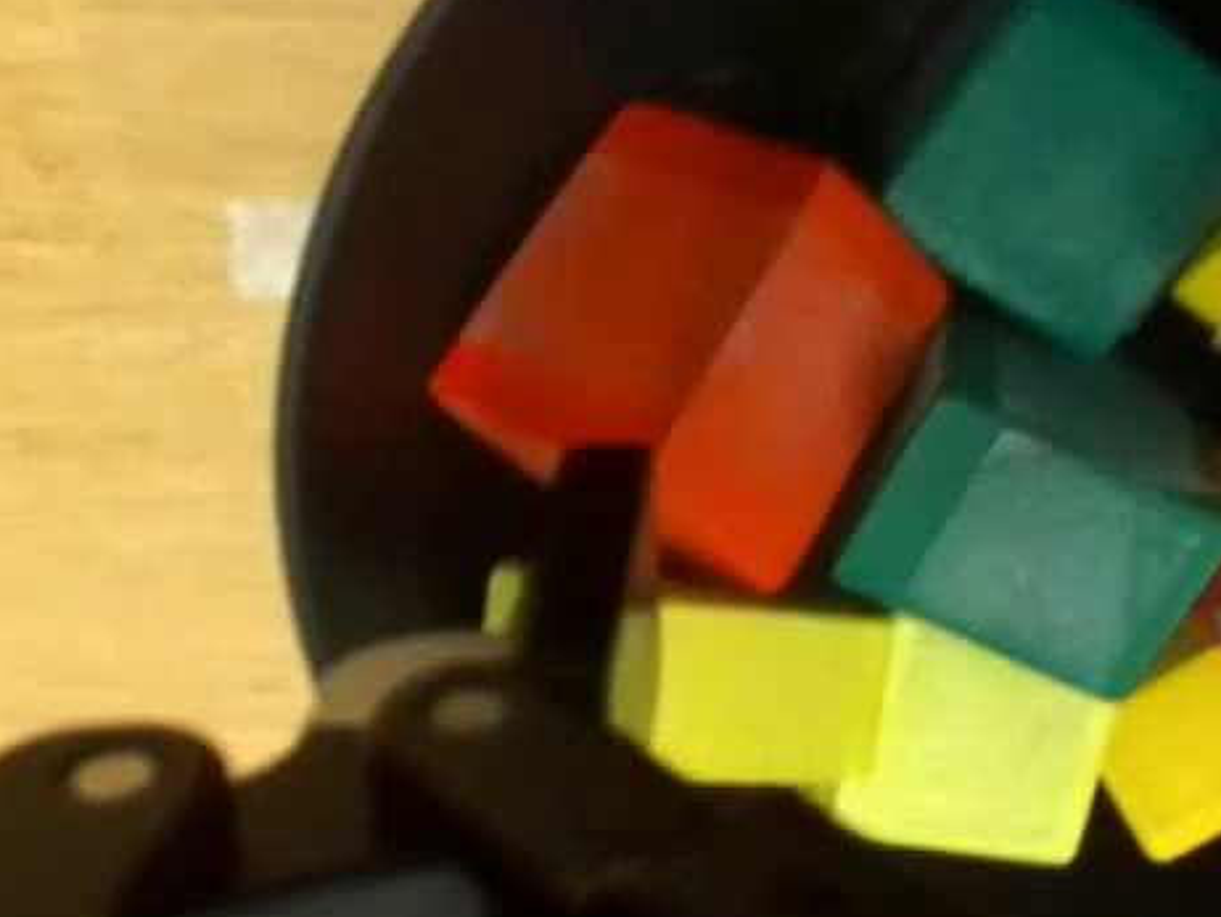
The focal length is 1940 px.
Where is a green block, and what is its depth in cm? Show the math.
Pixel: (1082, 149)
Edge pixels: (962, 280), (1163, 24)
Apparent span = √((1163 - 962)² + (280 - 24)²) = 325 px
Actual span ≈ 3.4 cm
Distance from the camera = focal length · actual span / apparent span = 1940 · 3.4 / 325 = 20.3 cm
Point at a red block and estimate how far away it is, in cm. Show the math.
Pixel: (717, 299)
Edge pixels: (533, 233), (873, 431)
Apparent span = √((873 - 533)² + (431 - 233)²) = 393 px
Actual span ≈ 4.1 cm
Distance from the camera = focal length · actual span / apparent span = 1940 · 4.1 / 393 = 20.2 cm
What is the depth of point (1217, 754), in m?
0.23
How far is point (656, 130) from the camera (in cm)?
20.5
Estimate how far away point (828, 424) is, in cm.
20.2
